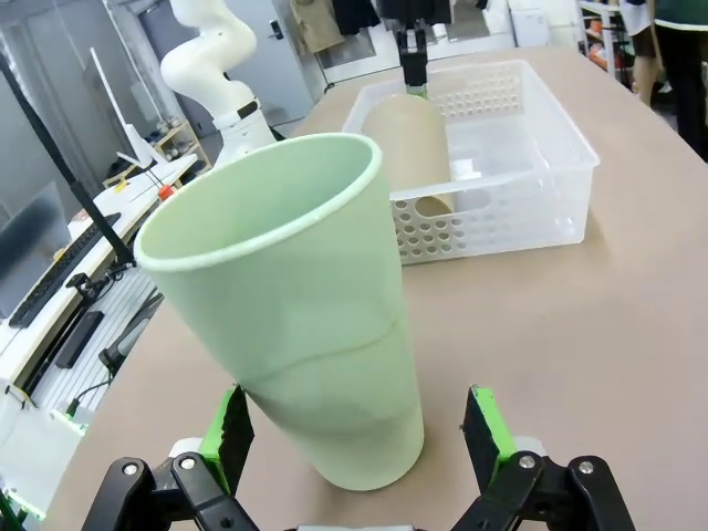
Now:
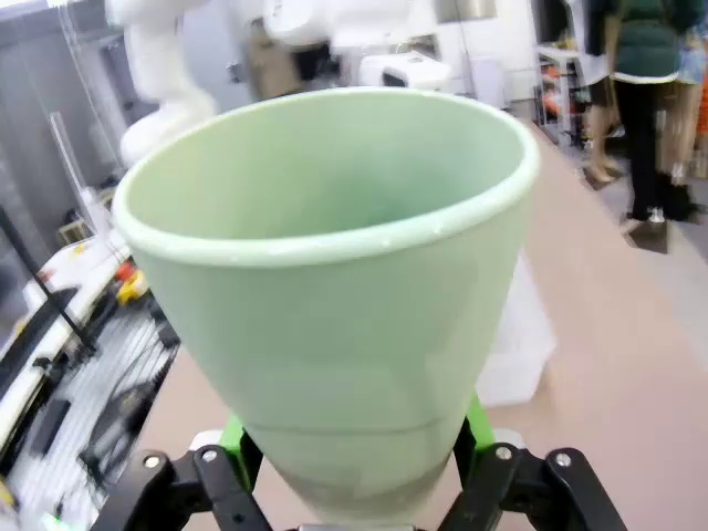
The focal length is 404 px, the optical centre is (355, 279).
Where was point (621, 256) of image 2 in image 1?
[664, 136]
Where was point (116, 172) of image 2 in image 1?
[160, 126]
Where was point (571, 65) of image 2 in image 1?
[614, 19]
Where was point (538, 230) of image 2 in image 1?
[579, 115]
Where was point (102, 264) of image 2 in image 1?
[142, 195]
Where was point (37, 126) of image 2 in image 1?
[77, 85]
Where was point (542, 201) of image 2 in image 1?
[583, 96]
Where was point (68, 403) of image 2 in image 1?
[101, 315]
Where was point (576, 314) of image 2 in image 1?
[623, 176]
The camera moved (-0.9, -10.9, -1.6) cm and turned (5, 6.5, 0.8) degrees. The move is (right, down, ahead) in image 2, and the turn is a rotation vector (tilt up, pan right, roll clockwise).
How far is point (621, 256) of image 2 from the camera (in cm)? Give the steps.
Match in image 1: (664, 136)
Lens distortion: too large to triangulate
Depth by eye ≈ 41.2 cm
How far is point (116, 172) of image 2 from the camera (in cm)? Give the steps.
Match in image 1: (160, 126)
Lens distortion: too large to triangulate
Depth by eye ≈ 293.0 cm
